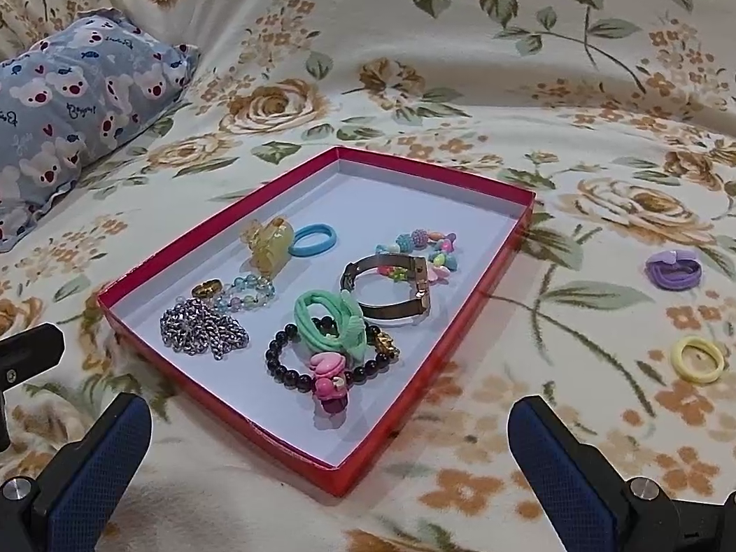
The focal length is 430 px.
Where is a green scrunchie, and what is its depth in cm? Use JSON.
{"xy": [350, 340], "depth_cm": 23.1}
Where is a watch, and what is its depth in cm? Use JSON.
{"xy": [420, 301], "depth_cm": 25.8}
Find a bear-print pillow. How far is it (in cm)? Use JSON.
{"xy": [8, 144], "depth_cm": 49.6}
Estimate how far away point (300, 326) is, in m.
0.245
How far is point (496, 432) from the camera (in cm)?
18.3
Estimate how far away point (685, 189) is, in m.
0.336
